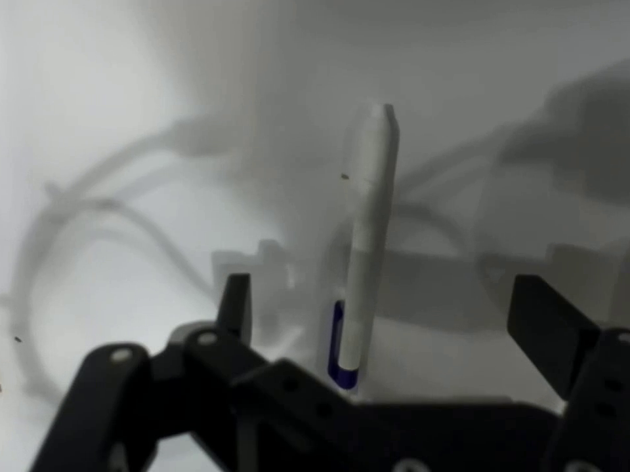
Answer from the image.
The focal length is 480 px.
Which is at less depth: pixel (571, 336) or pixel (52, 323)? Pixel (571, 336) sits closer.
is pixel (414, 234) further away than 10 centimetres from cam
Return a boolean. True
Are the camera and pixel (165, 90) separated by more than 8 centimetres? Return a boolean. True
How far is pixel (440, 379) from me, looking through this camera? About 24.2 centimetres.
